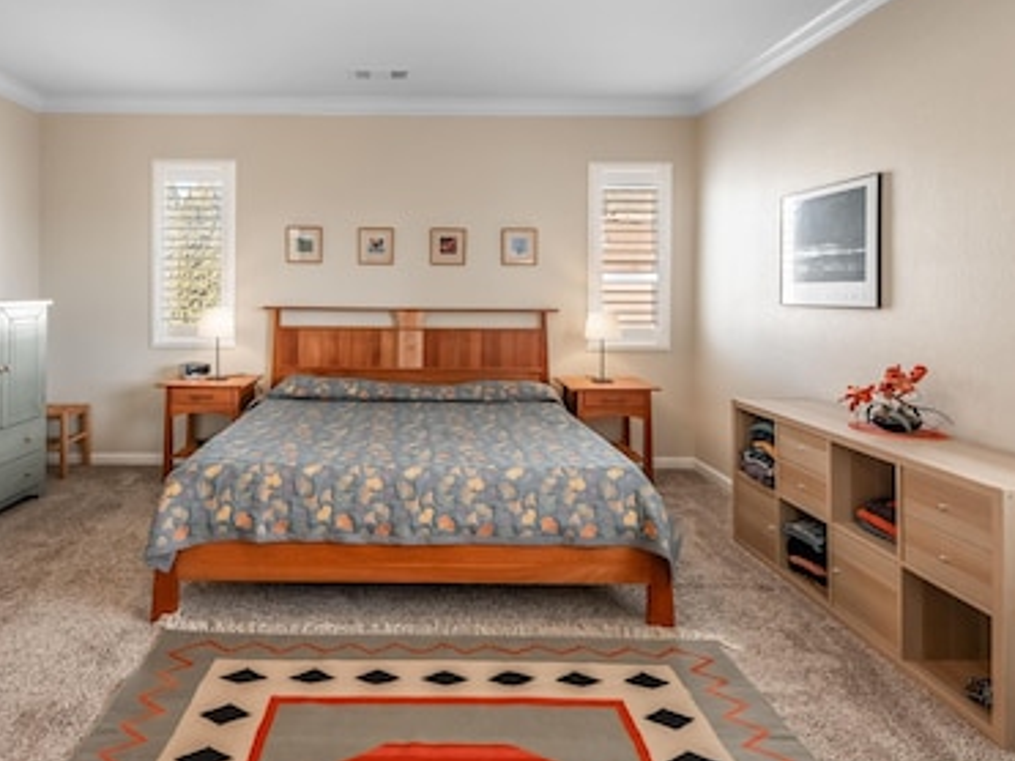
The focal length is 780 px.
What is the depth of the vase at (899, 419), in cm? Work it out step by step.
Opposite edges: (867, 418), (924, 418)
Real span ≈ 23.3 cm
Span in the image = 924 - 867 = 57 px
Distance from the camera = focal length × real span / span in the image = 780 × 23.3 / 57 = 318.8 cm
